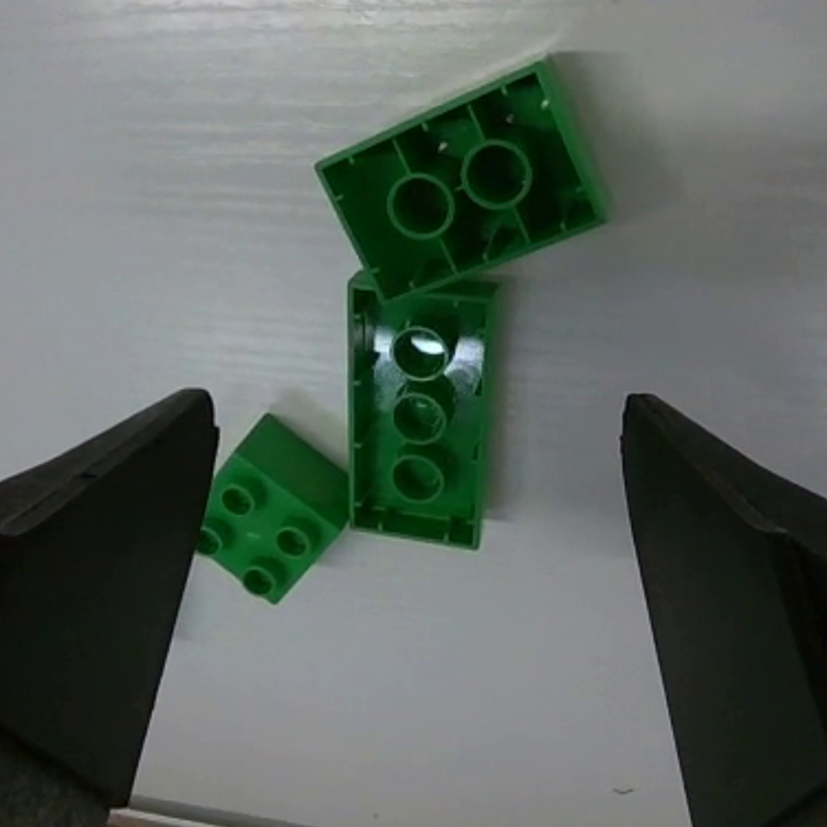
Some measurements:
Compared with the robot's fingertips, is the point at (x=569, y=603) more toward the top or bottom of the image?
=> bottom
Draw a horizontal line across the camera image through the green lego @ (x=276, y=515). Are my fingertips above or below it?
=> above
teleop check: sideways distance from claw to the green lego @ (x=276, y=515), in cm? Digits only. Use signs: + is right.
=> -3.4
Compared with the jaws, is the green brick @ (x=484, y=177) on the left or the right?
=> right
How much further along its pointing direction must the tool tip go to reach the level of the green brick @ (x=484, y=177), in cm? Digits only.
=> 4.1
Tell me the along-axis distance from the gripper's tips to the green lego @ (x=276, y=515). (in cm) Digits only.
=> 1.0
